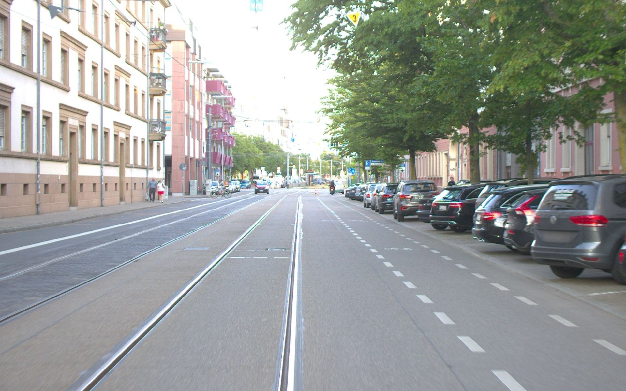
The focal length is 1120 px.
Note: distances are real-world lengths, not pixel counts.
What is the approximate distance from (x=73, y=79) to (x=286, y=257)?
107 feet

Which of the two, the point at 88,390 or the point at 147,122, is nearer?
the point at 88,390

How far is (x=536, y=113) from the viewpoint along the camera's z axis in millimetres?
28178

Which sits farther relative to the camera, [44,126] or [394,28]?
[44,126]

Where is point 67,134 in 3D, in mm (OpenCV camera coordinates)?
(-10645, -2494, 48752)

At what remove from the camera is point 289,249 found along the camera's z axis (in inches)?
916

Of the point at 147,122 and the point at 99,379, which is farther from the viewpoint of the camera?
the point at 147,122

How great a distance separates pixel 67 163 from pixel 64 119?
198 centimetres

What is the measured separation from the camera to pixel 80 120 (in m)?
51.6

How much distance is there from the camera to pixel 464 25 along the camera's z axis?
3404cm

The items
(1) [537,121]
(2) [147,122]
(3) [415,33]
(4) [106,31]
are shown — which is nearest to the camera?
(1) [537,121]

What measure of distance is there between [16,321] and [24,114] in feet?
102

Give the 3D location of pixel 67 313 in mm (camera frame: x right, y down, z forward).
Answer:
(-2646, 1314, 12110)

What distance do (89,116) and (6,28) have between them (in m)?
14.7

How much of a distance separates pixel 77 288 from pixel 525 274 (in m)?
7.45

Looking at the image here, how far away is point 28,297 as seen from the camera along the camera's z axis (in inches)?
543

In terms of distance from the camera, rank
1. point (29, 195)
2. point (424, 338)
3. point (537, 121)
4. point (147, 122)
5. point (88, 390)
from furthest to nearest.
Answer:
1. point (147, 122)
2. point (29, 195)
3. point (537, 121)
4. point (424, 338)
5. point (88, 390)

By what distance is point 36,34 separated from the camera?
44.0m

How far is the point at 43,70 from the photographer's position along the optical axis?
4403cm

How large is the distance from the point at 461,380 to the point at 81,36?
45.2m

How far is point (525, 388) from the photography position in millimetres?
8386

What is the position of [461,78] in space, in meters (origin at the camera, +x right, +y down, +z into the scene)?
(4.00, -2.97, 29.56)

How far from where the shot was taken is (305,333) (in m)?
10.7
